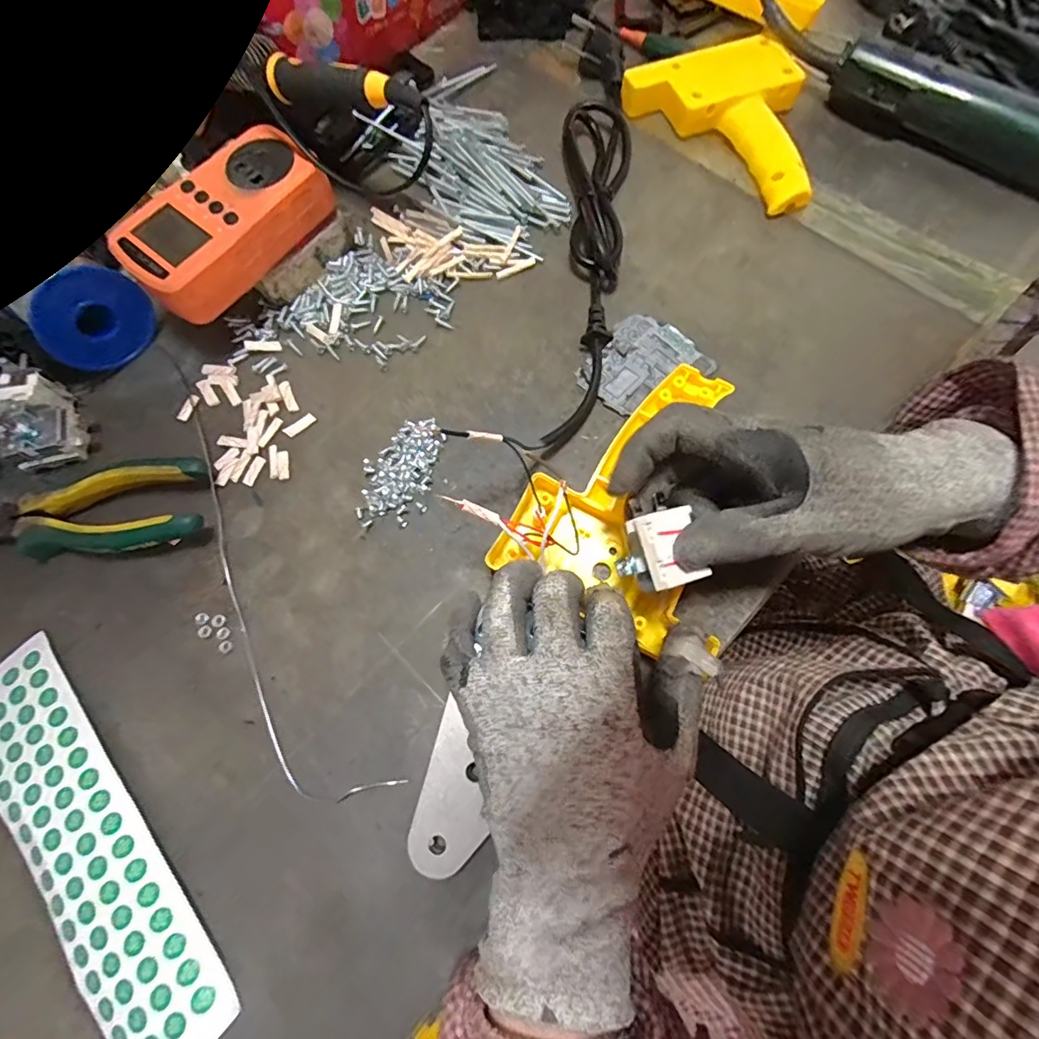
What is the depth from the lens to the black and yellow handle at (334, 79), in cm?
30.6
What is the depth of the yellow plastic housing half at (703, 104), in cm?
38.3
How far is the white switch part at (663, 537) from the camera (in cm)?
23.3
